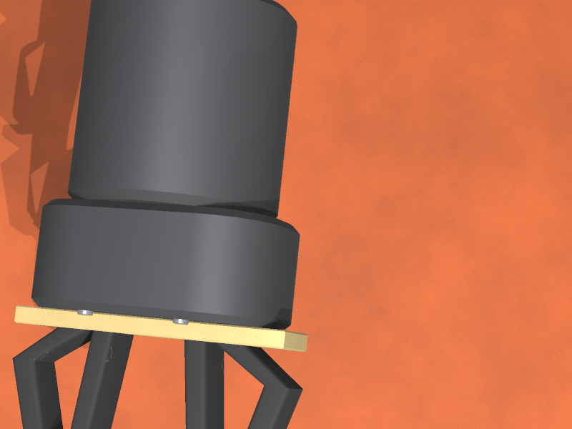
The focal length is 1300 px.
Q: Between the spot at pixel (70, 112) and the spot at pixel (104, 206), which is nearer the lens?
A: the spot at pixel (104, 206)
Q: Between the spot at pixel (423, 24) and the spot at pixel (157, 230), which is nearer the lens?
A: the spot at pixel (157, 230)
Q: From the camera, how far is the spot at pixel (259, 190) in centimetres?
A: 42.2 centimetres
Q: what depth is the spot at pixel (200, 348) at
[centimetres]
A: 42.2 centimetres
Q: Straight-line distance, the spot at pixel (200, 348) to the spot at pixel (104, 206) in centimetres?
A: 5.6 centimetres
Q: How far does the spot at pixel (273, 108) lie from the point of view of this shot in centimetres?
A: 42.8 centimetres
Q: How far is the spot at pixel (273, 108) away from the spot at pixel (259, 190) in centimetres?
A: 2.8 centimetres
